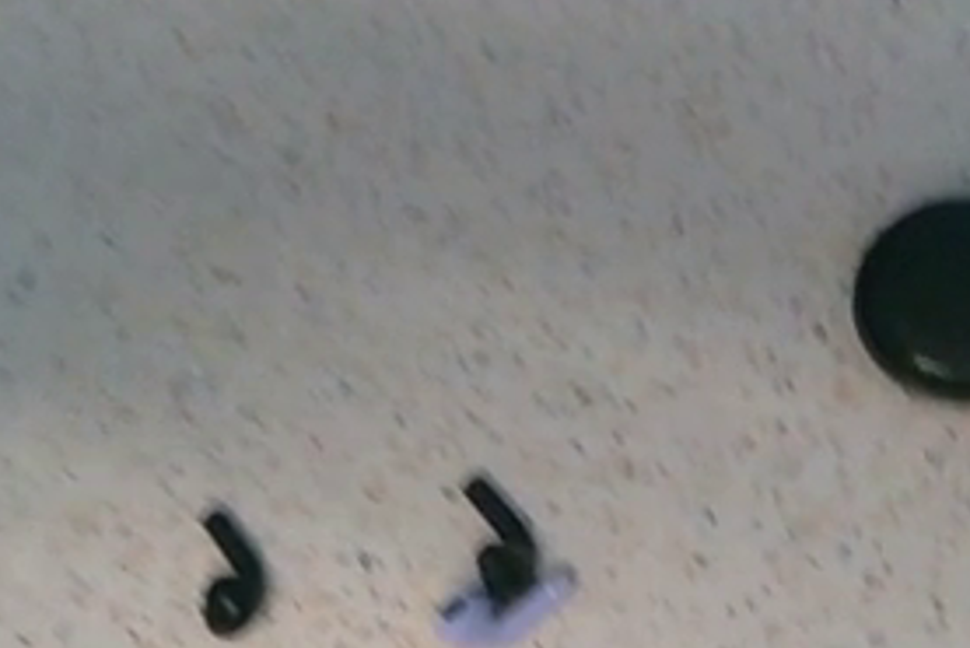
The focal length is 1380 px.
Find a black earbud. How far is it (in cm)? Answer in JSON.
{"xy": [236, 597], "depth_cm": 33.5}
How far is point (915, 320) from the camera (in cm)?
30.7
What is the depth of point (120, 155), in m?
0.405
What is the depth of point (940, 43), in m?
0.352
